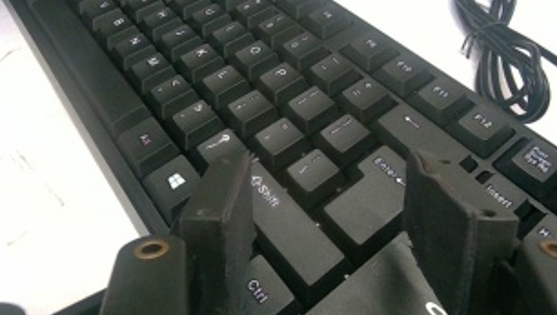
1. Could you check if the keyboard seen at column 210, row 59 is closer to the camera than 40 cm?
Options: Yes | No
Yes
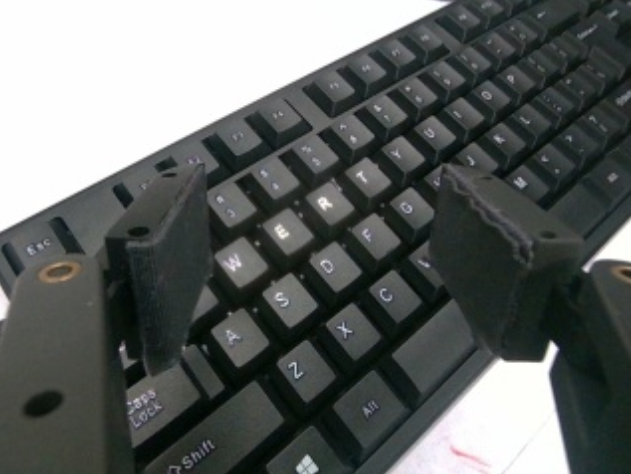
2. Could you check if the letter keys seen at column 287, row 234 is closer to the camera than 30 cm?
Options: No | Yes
Yes
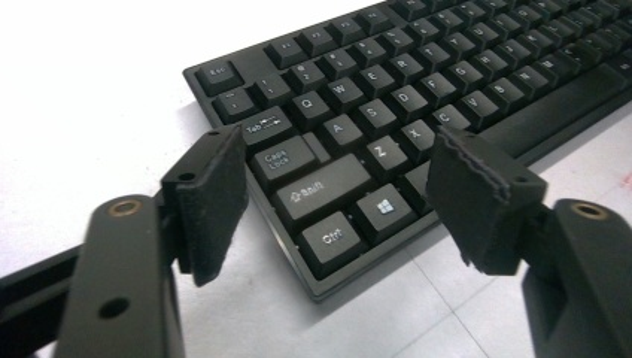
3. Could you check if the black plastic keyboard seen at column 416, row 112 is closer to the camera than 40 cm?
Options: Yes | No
Yes
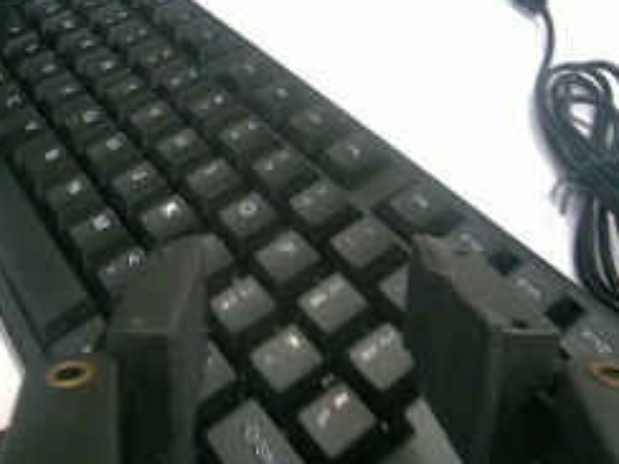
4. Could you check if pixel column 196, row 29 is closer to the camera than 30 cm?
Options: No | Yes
Yes
